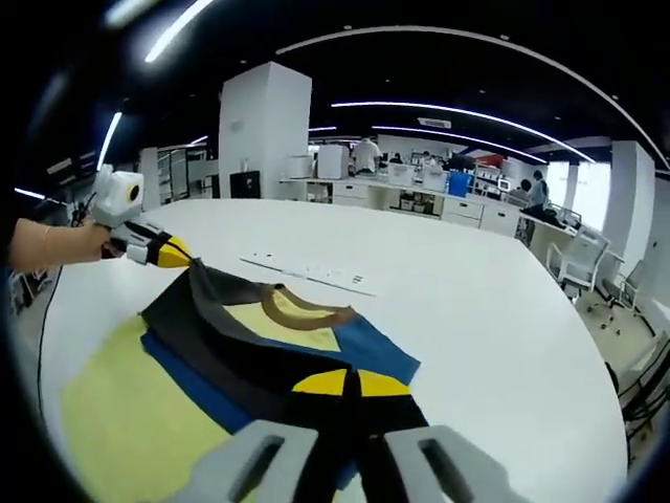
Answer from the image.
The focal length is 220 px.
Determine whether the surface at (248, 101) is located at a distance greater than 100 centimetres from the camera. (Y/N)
Y
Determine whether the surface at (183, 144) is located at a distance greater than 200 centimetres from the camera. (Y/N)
Y
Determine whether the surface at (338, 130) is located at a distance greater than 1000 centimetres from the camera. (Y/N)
N
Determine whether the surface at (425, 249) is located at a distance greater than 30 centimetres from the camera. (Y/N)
Y
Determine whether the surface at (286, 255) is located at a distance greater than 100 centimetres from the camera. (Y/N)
N
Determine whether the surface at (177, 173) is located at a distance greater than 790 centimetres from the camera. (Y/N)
N
